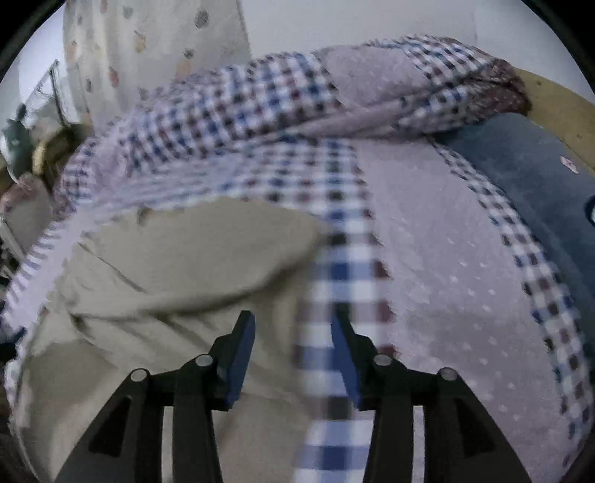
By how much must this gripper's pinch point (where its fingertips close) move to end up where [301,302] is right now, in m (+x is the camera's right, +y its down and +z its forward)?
(0.007, 0.011, 0.109)

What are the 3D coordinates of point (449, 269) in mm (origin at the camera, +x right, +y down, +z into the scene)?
(194, 15, 237)

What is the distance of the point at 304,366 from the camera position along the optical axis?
0.640ft

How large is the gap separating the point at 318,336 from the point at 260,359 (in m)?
0.060

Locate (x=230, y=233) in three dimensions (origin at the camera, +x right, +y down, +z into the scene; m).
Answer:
(-0.089, -0.034, 0.316)

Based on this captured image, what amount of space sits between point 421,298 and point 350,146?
406 millimetres

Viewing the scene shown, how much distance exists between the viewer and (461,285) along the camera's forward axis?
0.222 meters

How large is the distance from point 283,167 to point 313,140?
0.141 m

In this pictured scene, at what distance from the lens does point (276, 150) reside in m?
0.491

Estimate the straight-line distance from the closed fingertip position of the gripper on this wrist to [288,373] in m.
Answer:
0.095

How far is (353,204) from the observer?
332 mm

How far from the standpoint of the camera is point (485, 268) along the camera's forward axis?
0.231 meters

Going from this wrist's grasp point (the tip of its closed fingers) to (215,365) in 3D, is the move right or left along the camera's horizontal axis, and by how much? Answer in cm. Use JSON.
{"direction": "left", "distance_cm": 2.9}

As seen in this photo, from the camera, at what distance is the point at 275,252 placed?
0.278m

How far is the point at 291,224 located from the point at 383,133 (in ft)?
1.297

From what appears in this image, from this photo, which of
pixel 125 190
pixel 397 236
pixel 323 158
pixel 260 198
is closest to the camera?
pixel 397 236

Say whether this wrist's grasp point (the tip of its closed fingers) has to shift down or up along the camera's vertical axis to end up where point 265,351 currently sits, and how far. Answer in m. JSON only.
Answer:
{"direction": "down", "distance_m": 0.053}

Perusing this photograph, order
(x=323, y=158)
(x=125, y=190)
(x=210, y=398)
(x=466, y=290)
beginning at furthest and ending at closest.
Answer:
(x=125, y=190) → (x=323, y=158) → (x=466, y=290) → (x=210, y=398)

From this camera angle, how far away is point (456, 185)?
0.364 m

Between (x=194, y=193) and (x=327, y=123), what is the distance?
0.338 metres

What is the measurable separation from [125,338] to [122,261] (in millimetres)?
170

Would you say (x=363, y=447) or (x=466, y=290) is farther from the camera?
(x=466, y=290)

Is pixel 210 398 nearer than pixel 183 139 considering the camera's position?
Yes

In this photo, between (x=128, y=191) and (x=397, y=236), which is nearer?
(x=397, y=236)

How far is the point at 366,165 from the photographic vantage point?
417 mm

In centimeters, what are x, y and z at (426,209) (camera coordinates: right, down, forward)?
(21.0, -7.6, 31.4)

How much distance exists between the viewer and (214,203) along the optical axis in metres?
0.373
